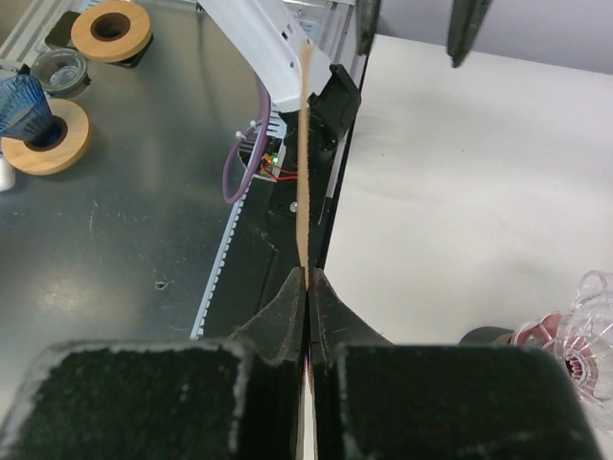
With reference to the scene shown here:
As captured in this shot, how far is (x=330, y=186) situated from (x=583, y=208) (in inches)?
13.97

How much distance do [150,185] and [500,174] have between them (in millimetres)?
498

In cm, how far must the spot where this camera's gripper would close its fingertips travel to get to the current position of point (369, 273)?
34.6

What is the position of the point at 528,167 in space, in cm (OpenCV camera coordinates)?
(31.6, -9.5, 54.0)

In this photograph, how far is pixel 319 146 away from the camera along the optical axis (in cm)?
45.4

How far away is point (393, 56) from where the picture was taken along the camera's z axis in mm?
611

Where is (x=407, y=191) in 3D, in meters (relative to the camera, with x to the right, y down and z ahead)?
(0.136, -0.058, 0.526)

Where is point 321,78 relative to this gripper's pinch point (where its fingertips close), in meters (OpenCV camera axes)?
(0.013, -0.181, 0.247)

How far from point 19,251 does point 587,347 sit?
2.126ft

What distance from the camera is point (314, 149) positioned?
0.46 meters

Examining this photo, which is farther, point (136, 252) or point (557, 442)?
point (136, 252)

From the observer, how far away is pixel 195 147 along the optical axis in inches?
21.51

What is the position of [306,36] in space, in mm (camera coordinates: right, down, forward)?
(-5, -198, 377)

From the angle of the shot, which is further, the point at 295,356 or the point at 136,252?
the point at 136,252

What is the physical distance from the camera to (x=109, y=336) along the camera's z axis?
0.45m

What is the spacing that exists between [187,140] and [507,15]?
1.778ft

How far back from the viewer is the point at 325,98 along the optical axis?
0.41 m

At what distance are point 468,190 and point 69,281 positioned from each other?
54.9 cm

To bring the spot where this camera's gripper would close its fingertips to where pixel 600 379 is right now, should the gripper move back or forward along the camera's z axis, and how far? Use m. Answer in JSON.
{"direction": "forward", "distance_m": 0.160}

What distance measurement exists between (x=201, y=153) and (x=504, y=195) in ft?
1.43

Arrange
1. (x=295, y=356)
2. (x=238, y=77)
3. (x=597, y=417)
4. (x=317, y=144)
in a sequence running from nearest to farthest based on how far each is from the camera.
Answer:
(x=295, y=356), (x=597, y=417), (x=317, y=144), (x=238, y=77)

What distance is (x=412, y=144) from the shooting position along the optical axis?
55.3 cm

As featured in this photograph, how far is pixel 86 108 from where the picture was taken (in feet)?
1.86

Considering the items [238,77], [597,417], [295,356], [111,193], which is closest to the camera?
[295,356]

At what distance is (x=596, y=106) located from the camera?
57.8 cm

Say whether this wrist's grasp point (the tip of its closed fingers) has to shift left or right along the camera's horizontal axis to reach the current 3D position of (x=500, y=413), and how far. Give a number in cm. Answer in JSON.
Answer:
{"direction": "right", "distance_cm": 1.7}

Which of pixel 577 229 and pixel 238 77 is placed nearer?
pixel 577 229
